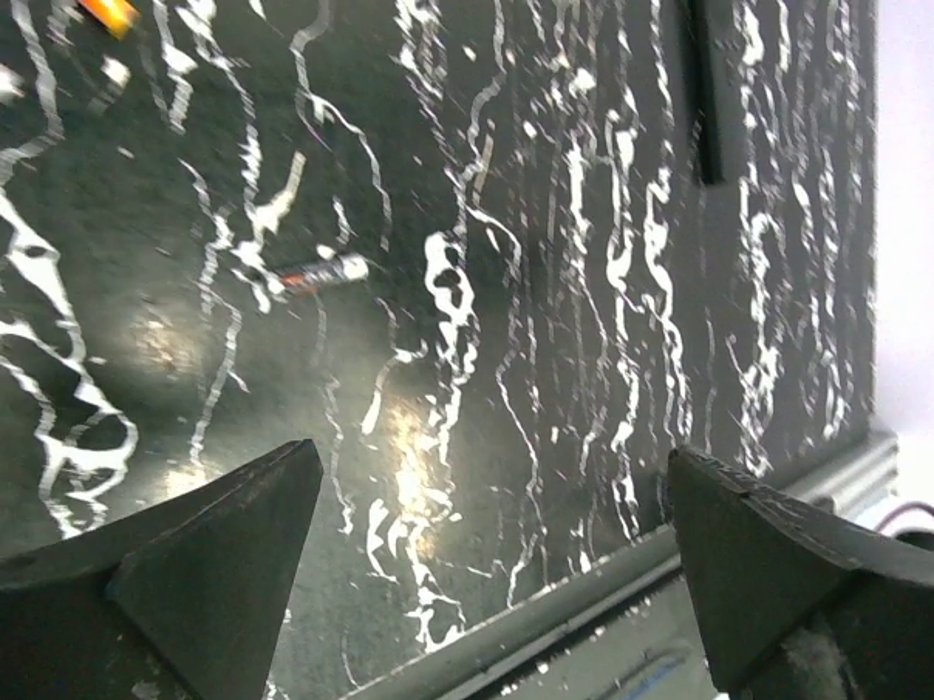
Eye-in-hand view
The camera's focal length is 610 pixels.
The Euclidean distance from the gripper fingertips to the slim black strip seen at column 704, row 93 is 38 centimeters.
